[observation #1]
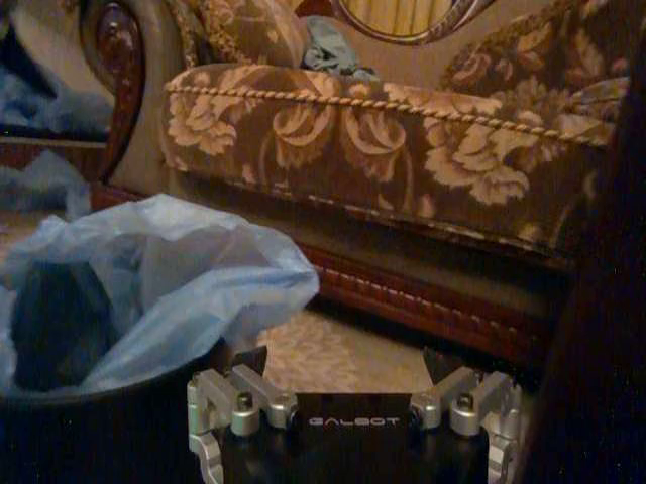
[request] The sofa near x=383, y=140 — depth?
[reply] Around 660 millimeters.
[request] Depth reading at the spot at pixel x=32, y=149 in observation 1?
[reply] Around 1223 millimeters.
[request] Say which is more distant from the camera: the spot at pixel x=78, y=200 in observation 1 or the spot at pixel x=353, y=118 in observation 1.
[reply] The spot at pixel x=78, y=200 in observation 1.
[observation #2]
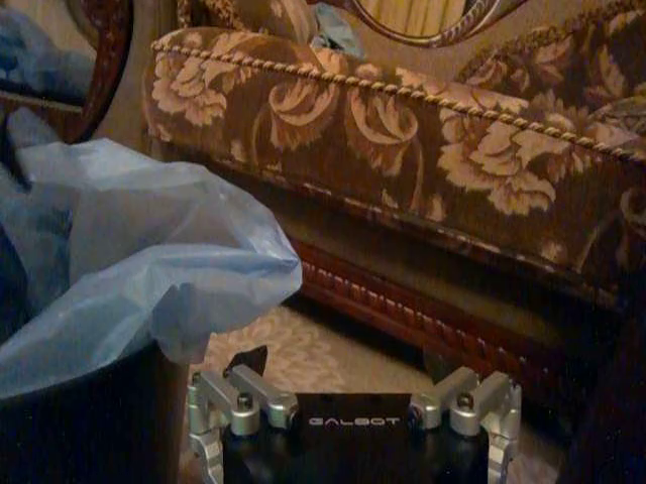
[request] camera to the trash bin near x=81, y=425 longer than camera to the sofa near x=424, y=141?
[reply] No.
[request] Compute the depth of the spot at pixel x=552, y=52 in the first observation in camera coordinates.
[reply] Around 1123 millimeters.
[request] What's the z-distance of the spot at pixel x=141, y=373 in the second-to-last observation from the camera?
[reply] Around 238 millimeters.
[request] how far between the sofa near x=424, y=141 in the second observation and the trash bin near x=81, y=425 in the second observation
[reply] Around 539 millimeters.
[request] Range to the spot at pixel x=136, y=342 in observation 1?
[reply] Around 250 millimeters.
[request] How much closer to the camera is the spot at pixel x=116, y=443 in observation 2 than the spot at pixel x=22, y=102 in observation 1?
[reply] 1077 millimeters.
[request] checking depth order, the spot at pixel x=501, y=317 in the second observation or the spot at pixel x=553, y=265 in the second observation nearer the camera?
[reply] The spot at pixel x=553, y=265 in the second observation.
